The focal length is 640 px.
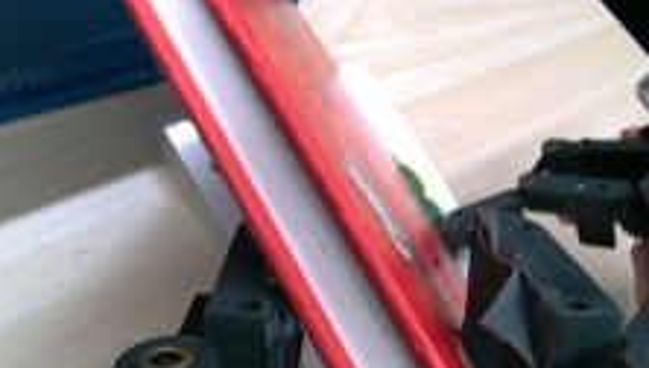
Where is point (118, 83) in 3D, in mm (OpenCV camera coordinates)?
(-94, -46, 294)

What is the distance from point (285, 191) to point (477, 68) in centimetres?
36.7

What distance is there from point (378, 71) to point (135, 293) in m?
0.204

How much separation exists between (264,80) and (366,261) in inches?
1.12

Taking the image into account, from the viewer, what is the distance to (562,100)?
0.449m

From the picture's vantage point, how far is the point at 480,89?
1.364ft

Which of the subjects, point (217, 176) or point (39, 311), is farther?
point (217, 176)

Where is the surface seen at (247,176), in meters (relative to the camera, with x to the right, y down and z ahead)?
(-0.010, -0.001, 0.083)

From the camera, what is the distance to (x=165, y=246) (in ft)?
0.868

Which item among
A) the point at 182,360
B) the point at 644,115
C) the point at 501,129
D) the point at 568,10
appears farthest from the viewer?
the point at 568,10

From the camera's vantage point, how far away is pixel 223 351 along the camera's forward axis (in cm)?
7.5

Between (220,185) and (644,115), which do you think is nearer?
(220,185)

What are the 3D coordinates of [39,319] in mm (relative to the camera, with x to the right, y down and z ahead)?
(-104, 50, 228)

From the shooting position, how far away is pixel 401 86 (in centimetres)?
38.5

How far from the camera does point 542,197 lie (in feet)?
0.950

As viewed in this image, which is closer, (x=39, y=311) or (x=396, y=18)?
(x=39, y=311)

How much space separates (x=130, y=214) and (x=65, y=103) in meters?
0.059

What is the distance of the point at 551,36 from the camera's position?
0.488 metres

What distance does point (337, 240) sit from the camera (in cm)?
8.4

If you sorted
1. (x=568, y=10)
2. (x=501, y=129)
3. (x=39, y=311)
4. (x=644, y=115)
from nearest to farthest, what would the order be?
(x=39, y=311) < (x=501, y=129) < (x=644, y=115) < (x=568, y=10)

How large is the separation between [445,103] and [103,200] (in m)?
0.217

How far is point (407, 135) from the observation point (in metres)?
0.357

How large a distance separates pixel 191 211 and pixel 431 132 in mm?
160
